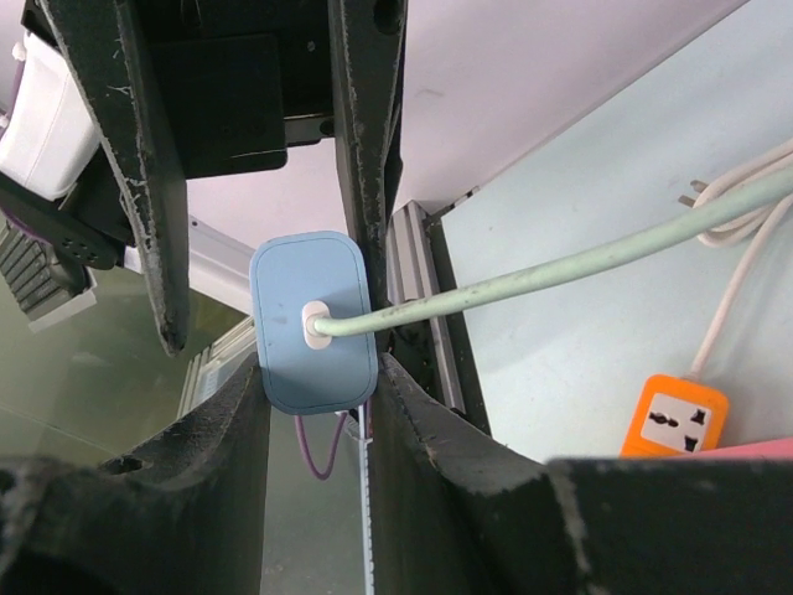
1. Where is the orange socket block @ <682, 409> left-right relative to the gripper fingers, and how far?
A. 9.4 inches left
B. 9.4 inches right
B
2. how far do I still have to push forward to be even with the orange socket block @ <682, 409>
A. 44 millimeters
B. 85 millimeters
B
